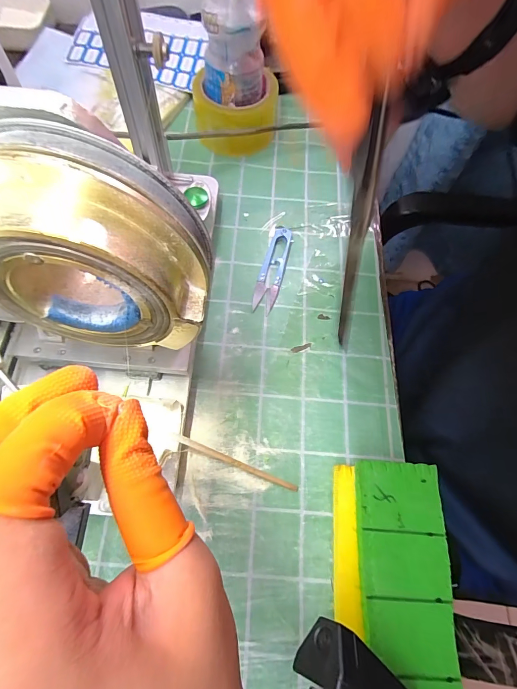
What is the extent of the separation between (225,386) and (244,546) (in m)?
0.133

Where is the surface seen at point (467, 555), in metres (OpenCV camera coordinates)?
(0.194, 0.201, 0.304)

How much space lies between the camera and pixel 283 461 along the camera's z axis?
0.281 m

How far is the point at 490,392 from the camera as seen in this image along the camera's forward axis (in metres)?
0.257

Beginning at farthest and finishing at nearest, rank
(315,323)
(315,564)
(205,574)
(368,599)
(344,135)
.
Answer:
1. (315,323)
2. (315,564)
3. (368,599)
4. (344,135)
5. (205,574)

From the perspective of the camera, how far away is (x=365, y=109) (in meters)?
0.125

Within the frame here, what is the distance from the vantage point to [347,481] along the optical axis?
26.5 cm

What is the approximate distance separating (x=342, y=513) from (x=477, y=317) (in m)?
0.188

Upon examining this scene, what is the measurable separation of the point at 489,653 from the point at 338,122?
1.303ft

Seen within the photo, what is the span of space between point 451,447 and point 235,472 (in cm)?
19.1

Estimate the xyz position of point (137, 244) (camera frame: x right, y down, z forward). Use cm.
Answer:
(-5.2, -4.0, 14.8)

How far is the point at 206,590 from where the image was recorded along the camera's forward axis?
103mm

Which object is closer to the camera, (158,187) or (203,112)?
(158,187)

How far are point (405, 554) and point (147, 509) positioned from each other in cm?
21.5

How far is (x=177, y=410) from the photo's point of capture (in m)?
0.270

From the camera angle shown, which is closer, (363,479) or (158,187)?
(158,187)

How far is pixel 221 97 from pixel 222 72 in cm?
2.1

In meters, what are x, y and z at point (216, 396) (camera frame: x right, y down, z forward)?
(-0.039, 0.051, 0.303)

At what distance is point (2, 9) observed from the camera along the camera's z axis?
0.509 meters

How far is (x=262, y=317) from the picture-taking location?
344 mm

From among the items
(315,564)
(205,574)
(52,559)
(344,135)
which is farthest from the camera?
(315,564)

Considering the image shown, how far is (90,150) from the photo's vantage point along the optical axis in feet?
0.451

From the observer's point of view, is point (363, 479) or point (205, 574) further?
point (363, 479)
